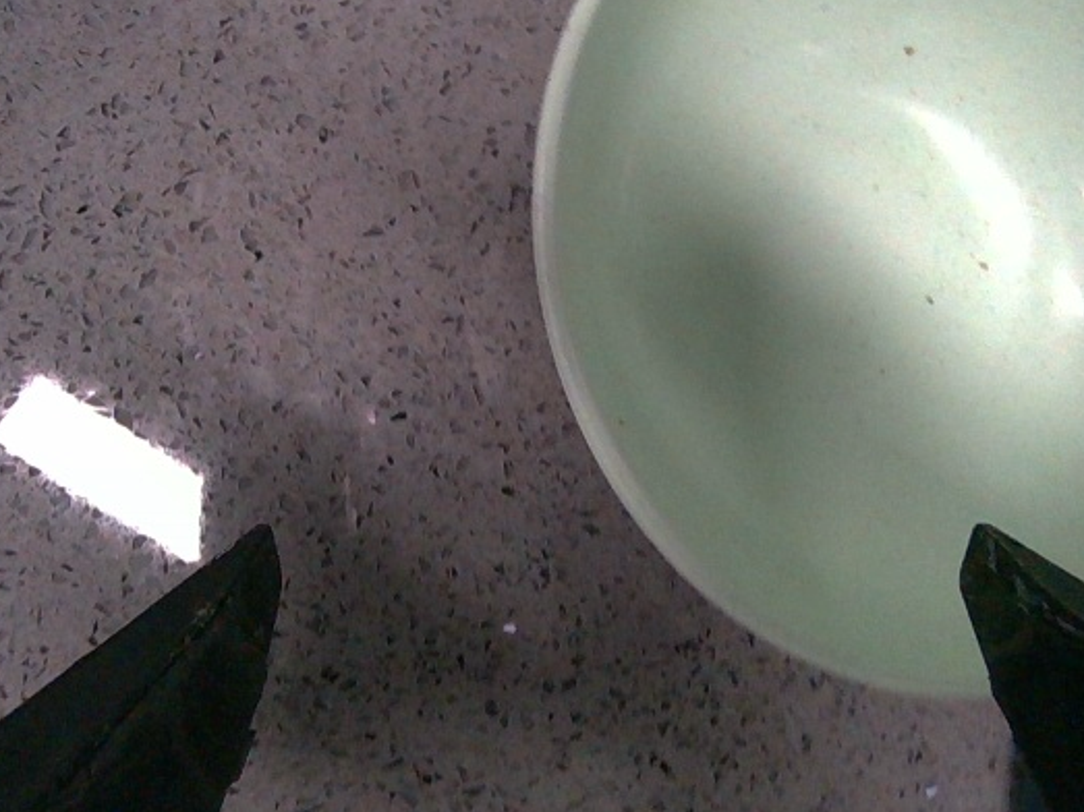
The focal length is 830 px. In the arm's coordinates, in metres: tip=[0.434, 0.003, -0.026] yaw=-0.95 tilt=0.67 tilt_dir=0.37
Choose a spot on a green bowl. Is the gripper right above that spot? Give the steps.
Green bowl: at (871, 139)
Going straight down, the gripper lands at: (518, 515)
Error right in the image ~ 0.070 m
Error up in the image ~ 0.077 m
Image right, in the arm's axes = (cos(yaw), sin(yaw)) = (cos(-0.95), sin(-0.95)) = (0.582, -0.813)
Image up, in the arm's axes = (-sin(yaw), cos(yaw)) = (0.813, 0.582)
Move = error right * image right + error up * image up = 0.070 * (0.582, -0.813) + 0.077 * (0.813, 0.582) = (0.103, -0.012) m
Target = tip + move = (0.434, 0.003) + (0.103, -0.012) = (0.537, -0.009) m
Length of the move = sqrt(0.103**2 + (-0.012)**2) = 0.104 m
Lined up (within 0.02 m)? 0.104 >= 0.02, so no
